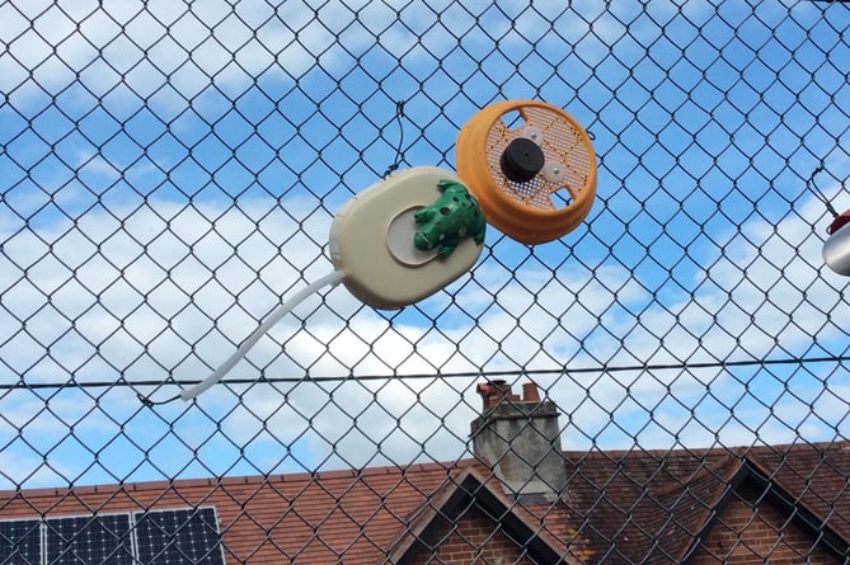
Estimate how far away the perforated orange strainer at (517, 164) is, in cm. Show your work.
Endpoints: (526, 100), (526, 245)
Real span ≈ 26.3 cm
Span in pixels = 245 - 100 = 145 px
Focal length ≈ 1040 px
Distance from the camera = focal length × real span / span in pixels = 1040 × 26.3 / 145 = 188.6 cm
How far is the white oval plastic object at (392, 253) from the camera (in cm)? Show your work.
Endpoints: (328, 244), (458, 179)
Real span ≈ 23.3 cm
Span in pixels = √((458 - 328)² + (244 - 179)²) = 145 px
Distance from the camera = focal length × real span / span in pixels = 1040 × 23.3 / 145 = 167.1 cm
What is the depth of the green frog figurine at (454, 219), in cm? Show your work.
Endpoints: (443, 179), (443, 259)
Real span ≈ 13.3 cm
Span in pixels = 259 - 179 = 80 px
Distance from the camera = focal length × real span / span in pixels = 1040 × 13.3 / 80 = 172.9 cm
